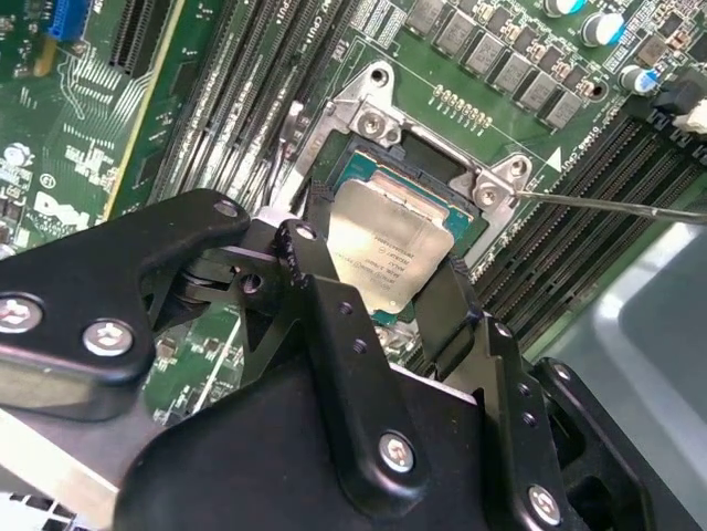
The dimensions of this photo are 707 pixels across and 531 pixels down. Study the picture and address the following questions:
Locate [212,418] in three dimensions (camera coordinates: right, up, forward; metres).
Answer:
(-0.020, -0.023, 0.064)

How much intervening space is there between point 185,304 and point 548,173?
12.5 centimetres

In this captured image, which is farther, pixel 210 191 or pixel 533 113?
pixel 533 113

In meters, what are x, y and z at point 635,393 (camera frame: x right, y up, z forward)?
(0.096, -0.044, 0.147)

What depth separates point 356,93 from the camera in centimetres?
13.8

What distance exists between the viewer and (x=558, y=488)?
2.91 inches

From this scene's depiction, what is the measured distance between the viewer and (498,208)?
15.5 cm

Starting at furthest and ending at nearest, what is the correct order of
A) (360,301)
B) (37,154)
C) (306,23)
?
1. (37,154)
2. (306,23)
3. (360,301)

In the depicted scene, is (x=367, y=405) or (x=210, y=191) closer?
(x=367, y=405)

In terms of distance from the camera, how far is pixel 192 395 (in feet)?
0.672

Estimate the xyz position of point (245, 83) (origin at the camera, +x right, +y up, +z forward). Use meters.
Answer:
(-0.033, 0.056, 0.137)

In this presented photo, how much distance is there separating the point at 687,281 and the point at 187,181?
178mm

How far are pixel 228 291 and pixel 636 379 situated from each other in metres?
0.140

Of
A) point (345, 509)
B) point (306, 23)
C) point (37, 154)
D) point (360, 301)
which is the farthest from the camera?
point (37, 154)

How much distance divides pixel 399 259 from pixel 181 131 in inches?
3.34

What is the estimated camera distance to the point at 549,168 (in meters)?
0.151

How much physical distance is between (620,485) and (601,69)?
119 millimetres

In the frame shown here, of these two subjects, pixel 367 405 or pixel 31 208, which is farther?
pixel 31 208

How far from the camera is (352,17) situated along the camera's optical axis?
129 millimetres

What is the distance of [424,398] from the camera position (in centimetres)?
8.8

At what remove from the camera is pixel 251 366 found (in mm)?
105

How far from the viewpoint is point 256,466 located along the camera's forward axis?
60mm

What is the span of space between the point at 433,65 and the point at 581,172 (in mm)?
63
